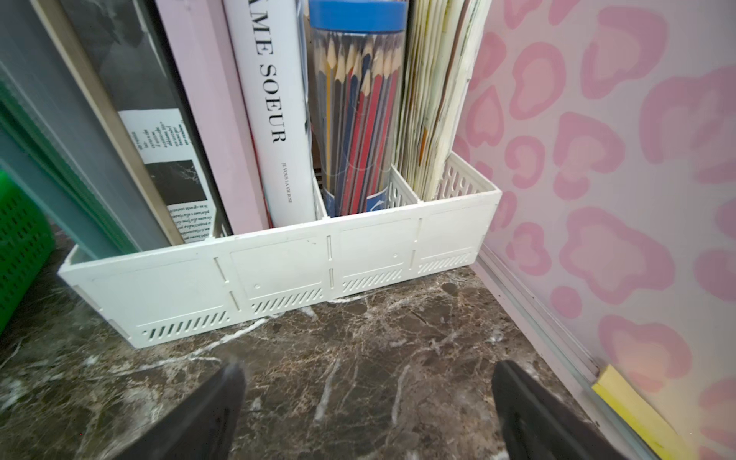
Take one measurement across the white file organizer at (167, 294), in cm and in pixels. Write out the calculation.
Real span ≈ 32.5 cm
Edge pixels: (85, 300), (500, 196)
Span in pixels = √((500 - 85)² + (300 - 196)²) = 428 px
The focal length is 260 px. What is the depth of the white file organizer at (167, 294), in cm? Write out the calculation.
Depth = focal length × real span / span in pixels = 260 × 32.5 / 428 = 19.7 cm
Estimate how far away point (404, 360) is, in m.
0.211
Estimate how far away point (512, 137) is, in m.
0.325
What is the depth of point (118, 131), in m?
0.167
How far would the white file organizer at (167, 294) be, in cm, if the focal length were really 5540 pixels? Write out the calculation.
Depth = focal length × real span / span in pixels = 5540 × 32.5 / 428 = 420.7 cm
